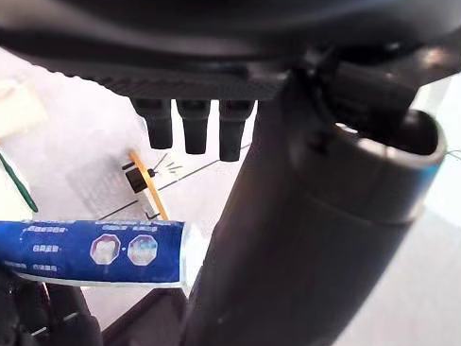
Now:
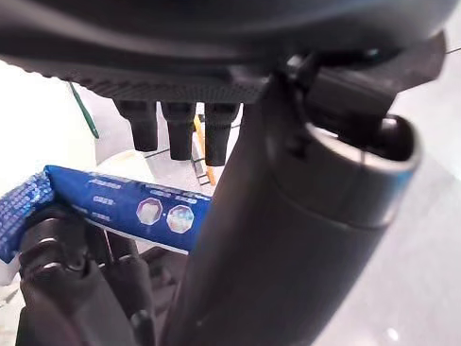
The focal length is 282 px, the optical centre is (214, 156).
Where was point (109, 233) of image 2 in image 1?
moved
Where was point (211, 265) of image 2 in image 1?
on the gripper
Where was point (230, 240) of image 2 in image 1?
on the gripper
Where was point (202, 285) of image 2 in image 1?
on the gripper
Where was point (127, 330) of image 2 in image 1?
out of view
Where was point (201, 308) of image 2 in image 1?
on the gripper
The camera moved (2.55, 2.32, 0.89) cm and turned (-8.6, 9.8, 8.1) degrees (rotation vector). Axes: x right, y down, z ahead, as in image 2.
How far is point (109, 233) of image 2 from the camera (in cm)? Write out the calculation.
Same point in image 1: it moved, so can't triangulate
Estimated depth ~ 5.5 cm
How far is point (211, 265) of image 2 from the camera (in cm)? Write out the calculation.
Same point in image 1: it moves with the camera, so can't triangulate
Estimated depth ~ 7.0 cm
